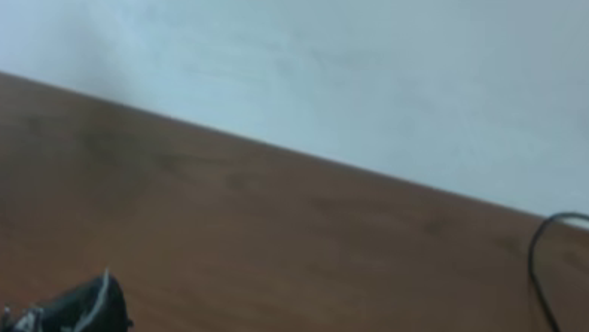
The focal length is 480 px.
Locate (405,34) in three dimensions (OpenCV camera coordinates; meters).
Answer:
(0.134, -0.157, 0.562)

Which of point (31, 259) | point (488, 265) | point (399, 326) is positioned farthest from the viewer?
point (488, 265)

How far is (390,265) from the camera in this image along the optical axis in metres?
0.496

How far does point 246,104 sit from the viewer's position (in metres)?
0.678

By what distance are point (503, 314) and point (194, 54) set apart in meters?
0.500

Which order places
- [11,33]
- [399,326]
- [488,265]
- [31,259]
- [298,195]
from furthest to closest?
[11,33]
[298,195]
[488,265]
[31,259]
[399,326]

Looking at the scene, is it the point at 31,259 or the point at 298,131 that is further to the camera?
the point at 298,131

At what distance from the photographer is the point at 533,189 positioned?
592 mm

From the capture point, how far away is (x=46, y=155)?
60.8 centimetres

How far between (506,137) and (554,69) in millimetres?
100

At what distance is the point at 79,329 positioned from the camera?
0.086 m

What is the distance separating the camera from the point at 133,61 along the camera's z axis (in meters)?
0.710

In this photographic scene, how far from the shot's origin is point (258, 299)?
44.2cm

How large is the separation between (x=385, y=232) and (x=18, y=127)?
0.484 m

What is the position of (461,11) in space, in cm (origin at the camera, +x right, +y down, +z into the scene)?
(19.3, -17.8, 52.9)

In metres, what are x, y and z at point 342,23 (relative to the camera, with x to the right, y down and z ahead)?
(0.060, -0.175, 0.582)

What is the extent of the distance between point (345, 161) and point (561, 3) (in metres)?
0.330

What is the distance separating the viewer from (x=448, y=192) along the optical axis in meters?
0.630

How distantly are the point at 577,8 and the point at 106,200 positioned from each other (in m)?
0.552

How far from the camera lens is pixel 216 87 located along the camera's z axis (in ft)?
2.238

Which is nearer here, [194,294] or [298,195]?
[194,294]

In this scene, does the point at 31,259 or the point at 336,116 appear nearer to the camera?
the point at 31,259

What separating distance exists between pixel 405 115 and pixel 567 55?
0.665ft
